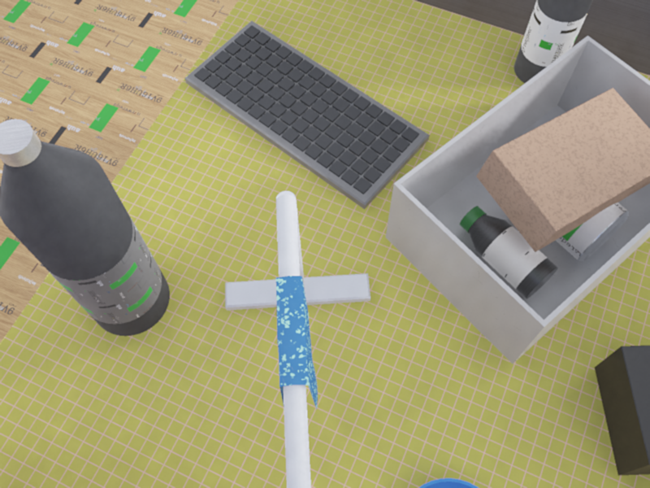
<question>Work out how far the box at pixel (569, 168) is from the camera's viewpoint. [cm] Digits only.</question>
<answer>67.1</answer>
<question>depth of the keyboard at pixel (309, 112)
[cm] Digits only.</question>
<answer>84.2</answer>
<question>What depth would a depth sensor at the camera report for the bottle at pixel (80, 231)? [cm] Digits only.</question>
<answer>52.9</answer>
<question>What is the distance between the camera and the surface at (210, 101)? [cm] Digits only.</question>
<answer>87.3</answer>
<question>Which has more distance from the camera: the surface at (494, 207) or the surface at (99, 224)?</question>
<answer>surface at (494, 207)</answer>
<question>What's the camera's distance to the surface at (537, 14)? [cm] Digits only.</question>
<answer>79.2</answer>
